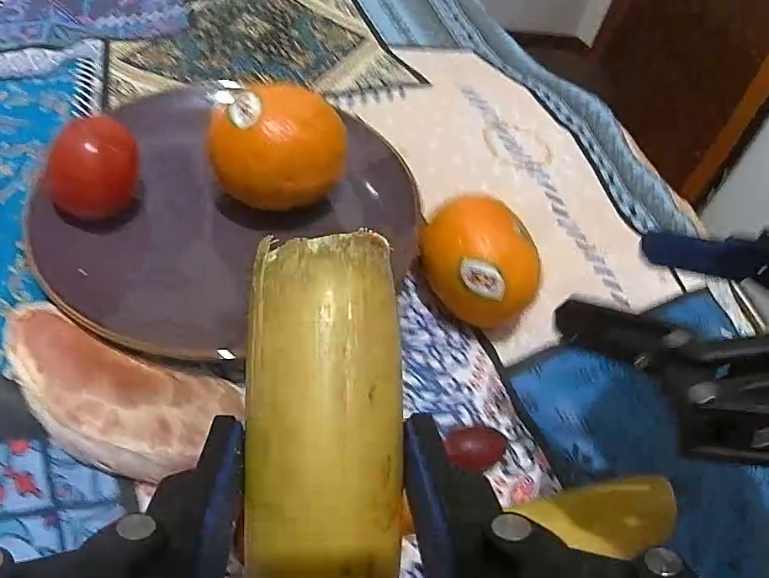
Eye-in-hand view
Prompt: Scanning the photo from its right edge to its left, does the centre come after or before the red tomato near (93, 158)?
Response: Before.

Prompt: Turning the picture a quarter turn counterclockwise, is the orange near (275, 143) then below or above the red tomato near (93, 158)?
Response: Above.

